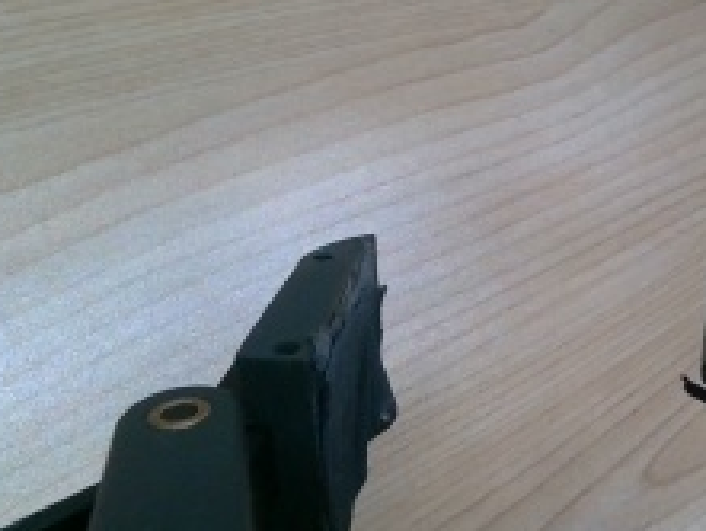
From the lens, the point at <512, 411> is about 16 centimetres away.
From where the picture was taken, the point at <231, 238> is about 16 centimetres away.
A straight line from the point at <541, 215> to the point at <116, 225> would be 10 centimetres long.
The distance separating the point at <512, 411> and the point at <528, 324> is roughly 2 centimetres.
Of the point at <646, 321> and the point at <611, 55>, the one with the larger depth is the point at <611, 55>.
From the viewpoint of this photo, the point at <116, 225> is 15 centimetres away.
